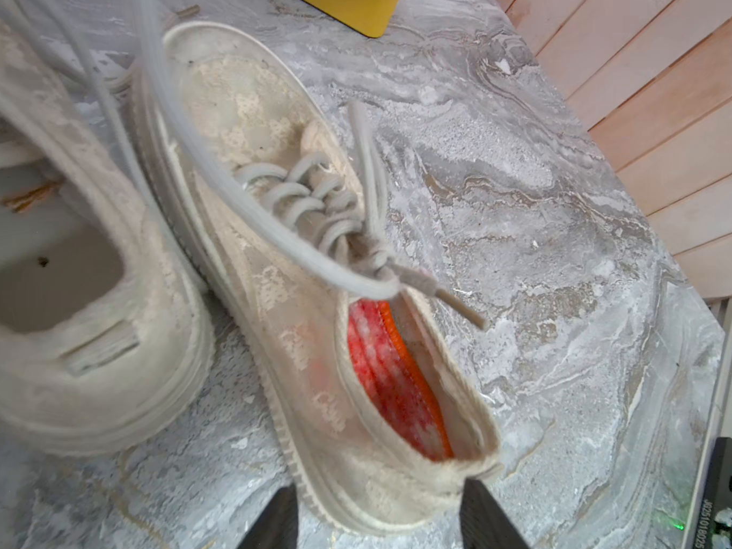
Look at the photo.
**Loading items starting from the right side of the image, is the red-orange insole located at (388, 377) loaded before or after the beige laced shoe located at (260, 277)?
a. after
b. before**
b.

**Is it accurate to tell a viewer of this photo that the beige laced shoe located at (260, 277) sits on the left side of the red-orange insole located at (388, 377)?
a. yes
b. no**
a.

